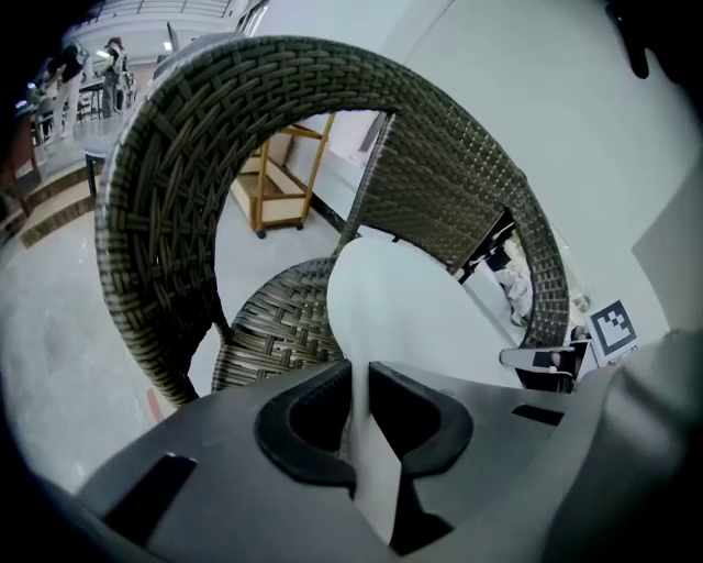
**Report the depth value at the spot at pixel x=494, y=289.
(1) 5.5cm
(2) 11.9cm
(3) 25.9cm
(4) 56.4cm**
4

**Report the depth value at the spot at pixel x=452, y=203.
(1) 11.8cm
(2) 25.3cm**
2

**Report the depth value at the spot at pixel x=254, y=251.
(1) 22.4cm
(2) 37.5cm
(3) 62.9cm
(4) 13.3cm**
3

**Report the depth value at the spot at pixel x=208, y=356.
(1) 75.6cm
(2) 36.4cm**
2

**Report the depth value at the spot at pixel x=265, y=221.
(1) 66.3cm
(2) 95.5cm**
1

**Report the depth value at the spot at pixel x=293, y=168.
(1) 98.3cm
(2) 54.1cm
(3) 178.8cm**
1

